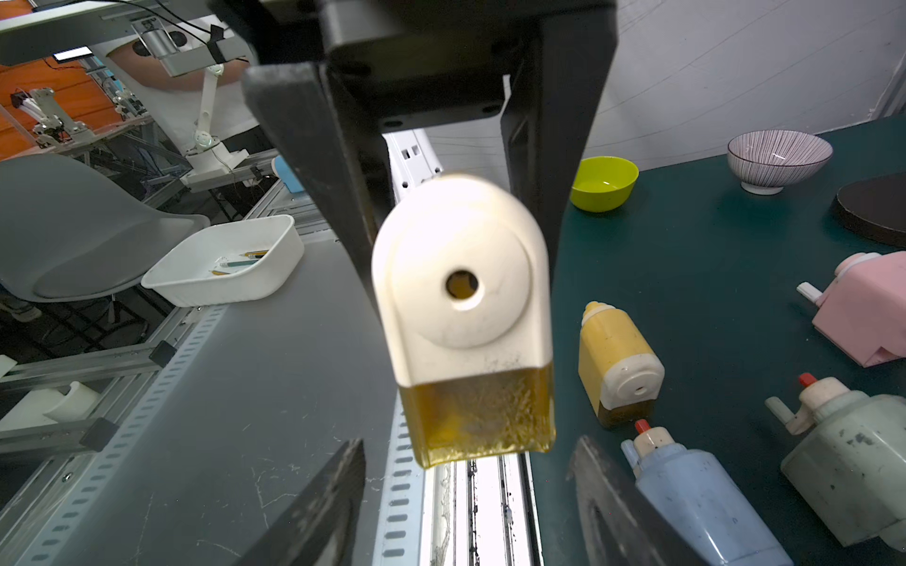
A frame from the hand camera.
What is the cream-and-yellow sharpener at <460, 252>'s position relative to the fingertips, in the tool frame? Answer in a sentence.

Move 0.2 centimeters to the left, 6.0 centimeters up and 0.4 centimeters forward.

